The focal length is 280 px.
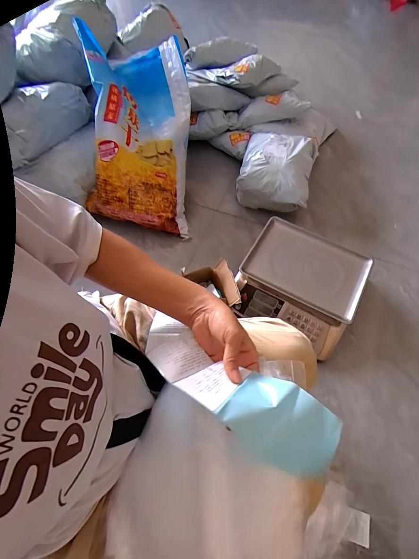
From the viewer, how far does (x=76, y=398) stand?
10.69 inches

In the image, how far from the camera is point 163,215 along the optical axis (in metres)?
0.941

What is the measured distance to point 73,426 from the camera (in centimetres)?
26.9

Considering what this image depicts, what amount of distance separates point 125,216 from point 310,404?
0.853m

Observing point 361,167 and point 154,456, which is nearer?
point 154,456

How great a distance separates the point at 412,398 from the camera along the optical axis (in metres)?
0.755

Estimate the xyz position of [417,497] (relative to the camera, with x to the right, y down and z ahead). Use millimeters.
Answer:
(474, 497, 631)

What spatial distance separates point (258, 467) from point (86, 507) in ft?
0.718

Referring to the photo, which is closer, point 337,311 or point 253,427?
point 253,427

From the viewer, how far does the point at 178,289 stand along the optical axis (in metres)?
0.381

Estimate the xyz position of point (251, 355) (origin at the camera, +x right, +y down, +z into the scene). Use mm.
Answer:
(54, 98, 356)

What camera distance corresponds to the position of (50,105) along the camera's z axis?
98.3 cm

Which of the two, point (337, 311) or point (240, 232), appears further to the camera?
point (240, 232)

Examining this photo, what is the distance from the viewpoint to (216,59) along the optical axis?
4.035 ft

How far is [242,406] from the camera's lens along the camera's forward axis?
0.294 m

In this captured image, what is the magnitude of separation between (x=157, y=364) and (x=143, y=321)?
0.410 feet

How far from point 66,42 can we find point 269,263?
3.280ft

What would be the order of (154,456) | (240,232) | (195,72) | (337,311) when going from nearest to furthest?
1. (154,456)
2. (337,311)
3. (240,232)
4. (195,72)

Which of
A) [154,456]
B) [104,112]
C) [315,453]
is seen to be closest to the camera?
[315,453]

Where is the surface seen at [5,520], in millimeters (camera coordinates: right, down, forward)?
(-152, 180, 207)

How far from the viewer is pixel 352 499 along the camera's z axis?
63.8 centimetres

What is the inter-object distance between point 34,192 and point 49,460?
28.6 centimetres

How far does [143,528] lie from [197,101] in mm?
1333
